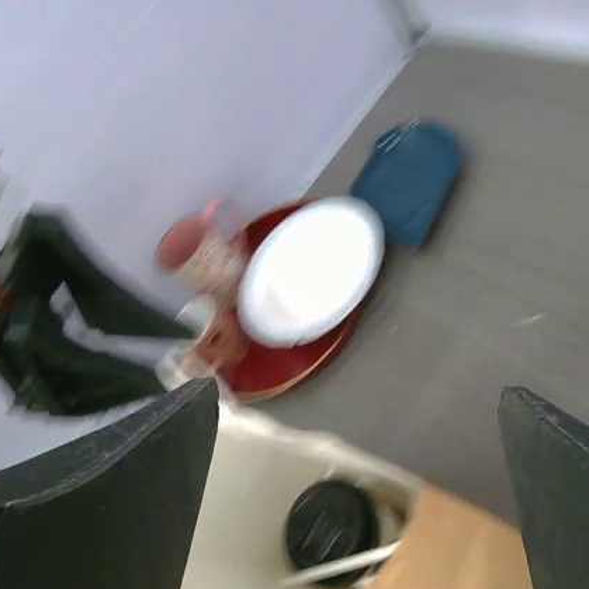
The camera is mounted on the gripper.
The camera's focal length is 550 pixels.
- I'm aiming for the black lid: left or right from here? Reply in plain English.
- Left, I think.
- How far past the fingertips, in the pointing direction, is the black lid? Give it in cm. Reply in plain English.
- Approximately 8.5 cm.
